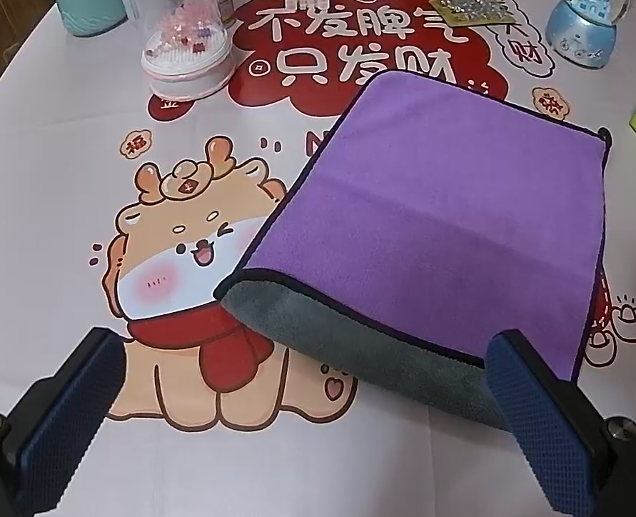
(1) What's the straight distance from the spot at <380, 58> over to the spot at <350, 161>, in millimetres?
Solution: 168 millimetres.
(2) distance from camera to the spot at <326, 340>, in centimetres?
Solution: 31.7 centimetres.
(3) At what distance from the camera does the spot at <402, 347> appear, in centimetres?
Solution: 31.8 centimetres.
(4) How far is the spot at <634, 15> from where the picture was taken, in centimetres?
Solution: 57.1 centimetres.
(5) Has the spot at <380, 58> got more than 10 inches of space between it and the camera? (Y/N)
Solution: Y.
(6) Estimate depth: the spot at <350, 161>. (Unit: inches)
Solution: 15.8 inches.
